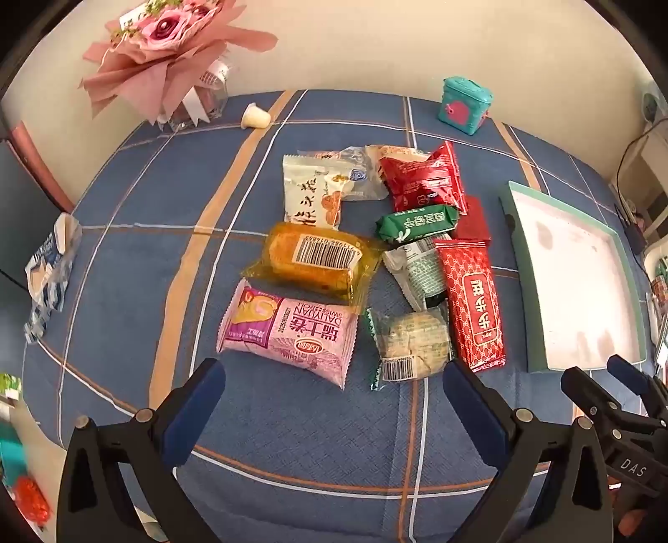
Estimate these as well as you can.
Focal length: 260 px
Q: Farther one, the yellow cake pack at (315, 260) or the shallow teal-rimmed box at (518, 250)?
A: the shallow teal-rimmed box
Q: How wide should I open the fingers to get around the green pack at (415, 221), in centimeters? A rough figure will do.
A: 3 centimeters
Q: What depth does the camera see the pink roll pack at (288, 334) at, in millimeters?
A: 174 millimeters
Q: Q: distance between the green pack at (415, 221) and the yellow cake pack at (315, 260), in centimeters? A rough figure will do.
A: 9 centimeters
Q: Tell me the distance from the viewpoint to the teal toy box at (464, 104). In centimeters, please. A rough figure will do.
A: 29 centimeters
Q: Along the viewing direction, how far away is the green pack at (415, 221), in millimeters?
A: 205 millimeters
